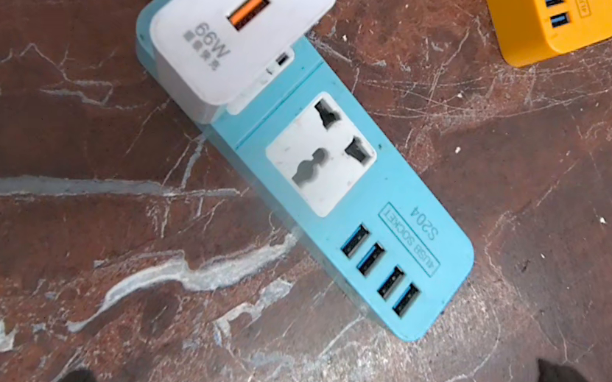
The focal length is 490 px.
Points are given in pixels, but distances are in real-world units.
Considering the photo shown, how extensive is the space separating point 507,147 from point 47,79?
0.701 feet

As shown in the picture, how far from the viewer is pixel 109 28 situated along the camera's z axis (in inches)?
7.60

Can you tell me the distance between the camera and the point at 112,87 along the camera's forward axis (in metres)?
0.195

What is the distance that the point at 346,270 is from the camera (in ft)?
0.640

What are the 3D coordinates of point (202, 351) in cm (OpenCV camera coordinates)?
(-4.1, 5.9, 21.0)

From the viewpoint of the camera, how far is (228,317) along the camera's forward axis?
0.698ft

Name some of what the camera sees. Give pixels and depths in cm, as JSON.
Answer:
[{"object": "white charger", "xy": [242, 10], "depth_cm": 12.9}, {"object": "blue power strip", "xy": [334, 194], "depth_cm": 19.2}]

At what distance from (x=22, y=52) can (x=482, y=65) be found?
20.8 cm

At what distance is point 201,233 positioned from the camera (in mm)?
208

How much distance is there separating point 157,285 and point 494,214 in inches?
6.38

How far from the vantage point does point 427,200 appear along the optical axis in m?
0.204

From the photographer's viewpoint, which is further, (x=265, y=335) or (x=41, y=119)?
(x=265, y=335)

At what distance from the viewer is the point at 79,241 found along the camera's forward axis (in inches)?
7.65

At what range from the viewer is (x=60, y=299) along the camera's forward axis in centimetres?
19.4

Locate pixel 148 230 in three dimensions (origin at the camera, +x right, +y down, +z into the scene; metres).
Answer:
(-0.062, 0.013, 0.202)

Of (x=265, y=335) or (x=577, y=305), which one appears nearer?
(x=265, y=335)

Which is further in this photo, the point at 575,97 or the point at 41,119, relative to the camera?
the point at 575,97
